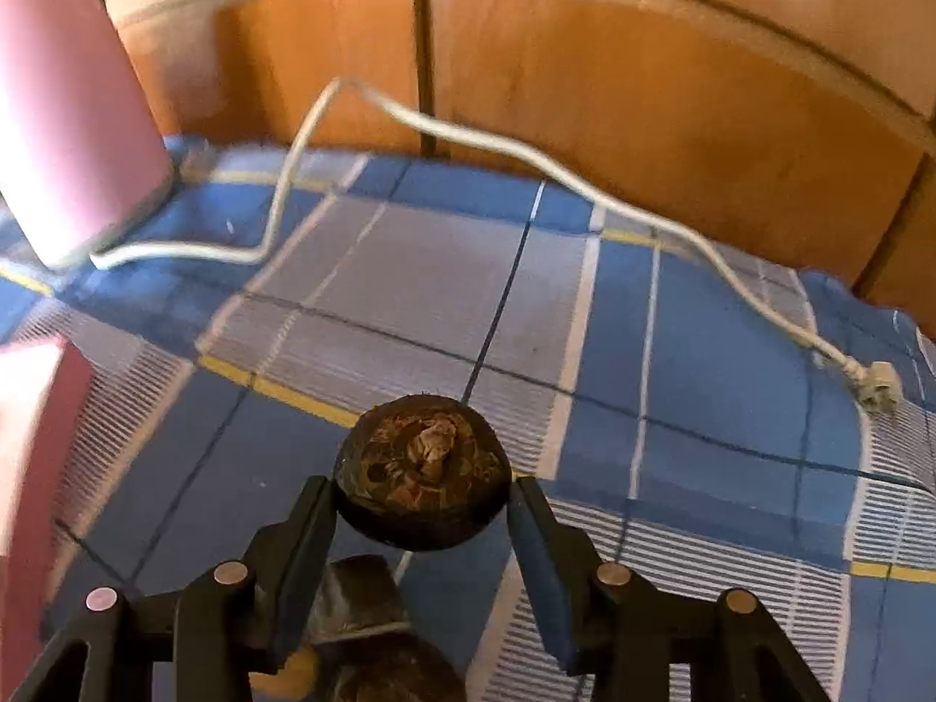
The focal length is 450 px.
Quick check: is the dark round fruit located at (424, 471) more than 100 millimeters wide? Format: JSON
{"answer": false}
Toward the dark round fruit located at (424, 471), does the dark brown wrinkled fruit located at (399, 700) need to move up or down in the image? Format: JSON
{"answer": "up"}
